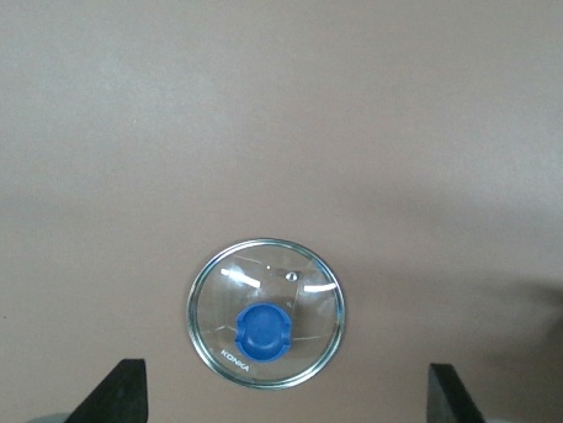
Q: How far is the spot at pixel (81, 286) from where the picture was taken?
A: 53 centimetres
Q: How far away does the lid sit from the point where this was shot?
A: 48 centimetres
